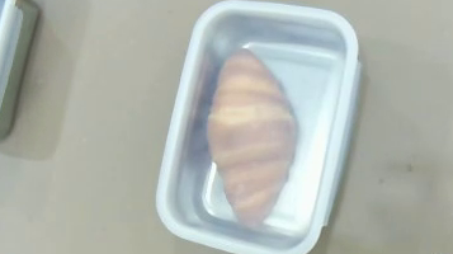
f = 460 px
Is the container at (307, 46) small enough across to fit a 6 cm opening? Nope.
